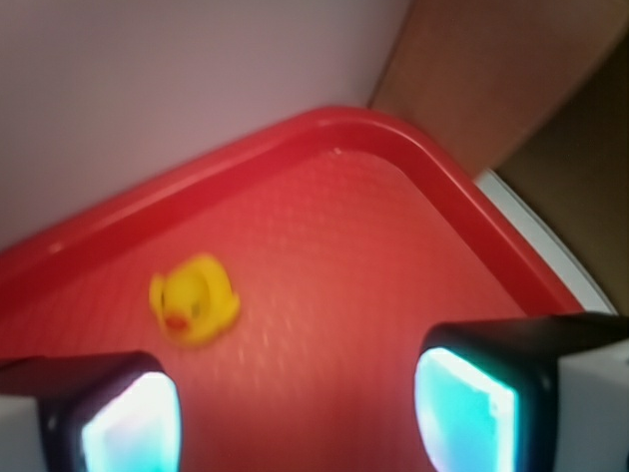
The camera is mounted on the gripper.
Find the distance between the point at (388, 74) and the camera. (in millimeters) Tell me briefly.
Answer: The distance from the camera to the point at (388, 74) is 180 mm.
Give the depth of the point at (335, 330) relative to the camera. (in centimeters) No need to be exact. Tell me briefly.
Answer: The point at (335, 330) is at a depth of 14 cm.
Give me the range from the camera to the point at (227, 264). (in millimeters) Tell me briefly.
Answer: The distance between the lens and the point at (227, 264) is 147 mm.
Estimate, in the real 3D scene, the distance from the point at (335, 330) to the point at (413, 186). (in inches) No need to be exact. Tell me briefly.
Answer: From the point at (335, 330) to the point at (413, 186) it is 4 in.
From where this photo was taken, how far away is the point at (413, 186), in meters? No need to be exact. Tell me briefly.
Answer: The distance between the lens and the point at (413, 186) is 0.18 m.
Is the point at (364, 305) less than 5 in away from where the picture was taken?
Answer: no
